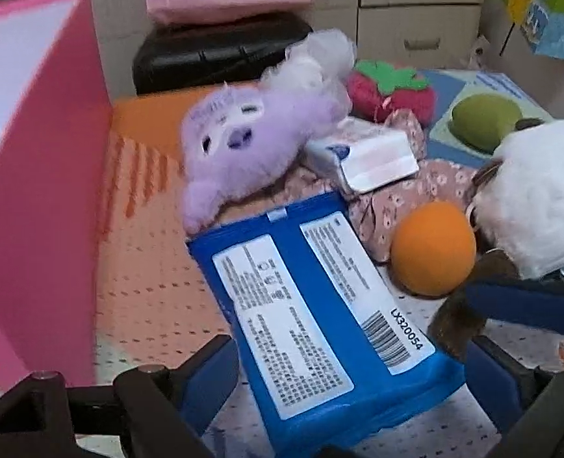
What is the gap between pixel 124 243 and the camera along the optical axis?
0.865ft

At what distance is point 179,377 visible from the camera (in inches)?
4.48

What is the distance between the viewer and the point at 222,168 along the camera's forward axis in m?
0.263

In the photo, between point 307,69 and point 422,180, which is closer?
point 422,180

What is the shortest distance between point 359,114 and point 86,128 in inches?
7.40

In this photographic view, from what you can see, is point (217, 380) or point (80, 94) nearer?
point (217, 380)

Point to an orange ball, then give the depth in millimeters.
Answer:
[432,245], 209 millimeters

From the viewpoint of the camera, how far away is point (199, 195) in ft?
0.845

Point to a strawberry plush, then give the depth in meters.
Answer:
(386, 87), 0.319 meters

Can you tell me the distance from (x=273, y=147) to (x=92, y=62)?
0.490 ft

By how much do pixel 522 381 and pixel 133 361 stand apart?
0.163 meters

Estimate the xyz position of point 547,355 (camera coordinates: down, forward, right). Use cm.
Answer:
(5.8, 19.2, 11.9)

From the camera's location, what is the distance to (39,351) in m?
0.146

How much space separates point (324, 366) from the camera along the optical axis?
0.566 feet

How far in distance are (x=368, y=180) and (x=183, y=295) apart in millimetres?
107

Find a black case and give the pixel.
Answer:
(217, 54)

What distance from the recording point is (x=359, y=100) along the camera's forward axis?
33.1 centimetres

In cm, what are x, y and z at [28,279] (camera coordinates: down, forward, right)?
(1.7, 14.9, -8.7)

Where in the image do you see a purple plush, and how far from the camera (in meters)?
(244,141), 0.264 meters

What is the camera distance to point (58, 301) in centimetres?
17.4

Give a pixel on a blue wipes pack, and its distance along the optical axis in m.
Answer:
[314, 303], 0.190 m

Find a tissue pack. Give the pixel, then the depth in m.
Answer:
(367, 151), 0.238 m

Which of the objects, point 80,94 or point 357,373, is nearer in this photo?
point 357,373
